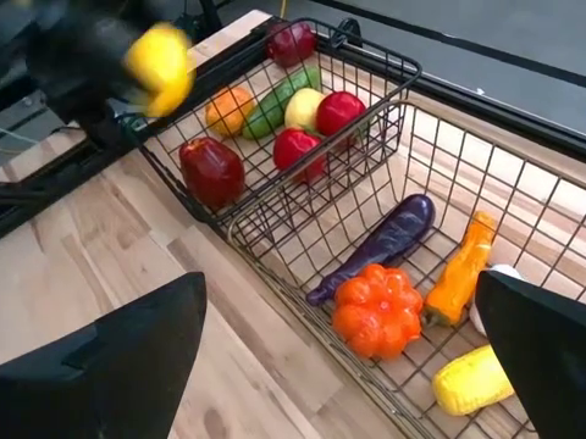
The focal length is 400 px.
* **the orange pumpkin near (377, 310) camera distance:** 13.1 in
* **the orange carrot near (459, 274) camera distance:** 14.1 in
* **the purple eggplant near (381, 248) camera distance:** 15.6 in
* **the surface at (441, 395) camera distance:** 12.0 in
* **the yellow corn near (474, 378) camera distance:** 11.8 in
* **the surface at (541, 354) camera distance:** 3.1 in
